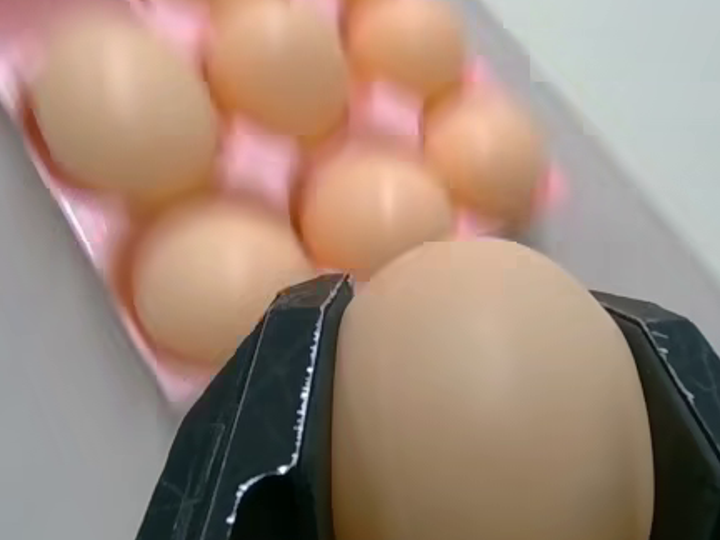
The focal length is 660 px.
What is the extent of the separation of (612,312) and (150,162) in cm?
10.8

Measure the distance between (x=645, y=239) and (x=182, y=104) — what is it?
0.168 metres

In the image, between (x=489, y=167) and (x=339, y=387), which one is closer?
(x=339, y=387)

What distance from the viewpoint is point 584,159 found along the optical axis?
244 millimetres

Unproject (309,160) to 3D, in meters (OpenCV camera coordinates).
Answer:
(-0.013, -0.029, 0.177)

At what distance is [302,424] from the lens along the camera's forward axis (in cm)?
6.2

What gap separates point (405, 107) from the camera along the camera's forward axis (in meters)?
0.192

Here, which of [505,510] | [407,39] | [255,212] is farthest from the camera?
[407,39]

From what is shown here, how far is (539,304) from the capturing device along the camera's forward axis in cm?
7.3

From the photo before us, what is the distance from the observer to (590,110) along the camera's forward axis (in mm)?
259

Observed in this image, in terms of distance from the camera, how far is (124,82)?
0.150 m

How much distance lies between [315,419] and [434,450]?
12mm

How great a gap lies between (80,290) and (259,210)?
2.05 inches

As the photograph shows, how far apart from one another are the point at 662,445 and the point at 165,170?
12.0 cm

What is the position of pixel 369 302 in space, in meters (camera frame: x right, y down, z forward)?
(0.001, 0.004, 0.079)

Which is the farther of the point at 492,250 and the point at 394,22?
the point at 394,22

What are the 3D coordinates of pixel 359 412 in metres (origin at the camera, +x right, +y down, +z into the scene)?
(0.000, 0.015, 0.069)

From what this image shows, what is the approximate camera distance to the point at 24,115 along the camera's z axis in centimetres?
15.8

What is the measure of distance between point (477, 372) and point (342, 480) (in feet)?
0.058

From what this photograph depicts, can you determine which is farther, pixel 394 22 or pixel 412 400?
pixel 394 22

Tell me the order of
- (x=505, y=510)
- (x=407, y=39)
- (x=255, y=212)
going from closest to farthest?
1. (x=505, y=510)
2. (x=255, y=212)
3. (x=407, y=39)

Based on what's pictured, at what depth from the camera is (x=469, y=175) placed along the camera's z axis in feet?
0.592

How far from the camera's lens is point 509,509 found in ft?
0.207
